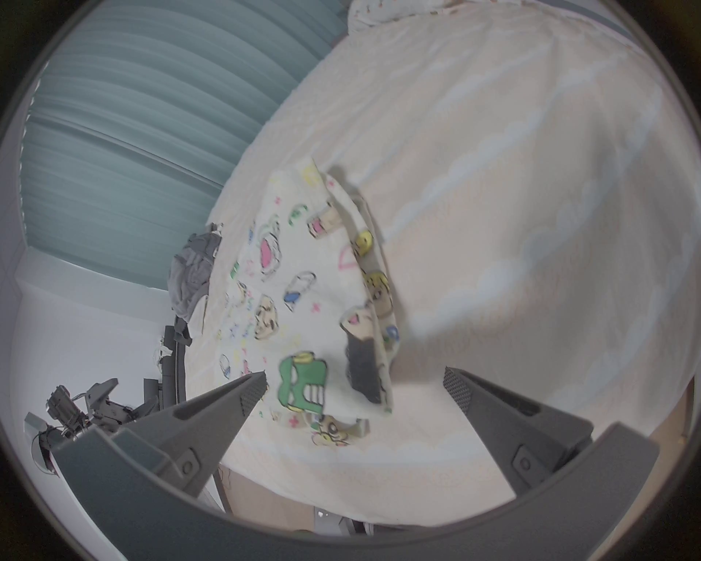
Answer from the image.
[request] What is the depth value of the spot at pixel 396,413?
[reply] Roughly 10.5 cm from the viewpoint.
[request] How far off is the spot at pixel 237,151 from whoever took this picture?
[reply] 109.9 cm, roughly.
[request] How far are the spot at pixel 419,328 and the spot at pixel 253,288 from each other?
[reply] roughly 17.4 cm
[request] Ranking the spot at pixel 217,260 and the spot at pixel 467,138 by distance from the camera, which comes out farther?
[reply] The spot at pixel 217,260 is farther.
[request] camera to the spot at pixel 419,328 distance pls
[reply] Its depth is about 11.0 cm.
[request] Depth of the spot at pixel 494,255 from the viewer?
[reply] That's 9.2 cm.
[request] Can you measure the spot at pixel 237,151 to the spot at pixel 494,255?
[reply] They're about 166.0 cm apart.
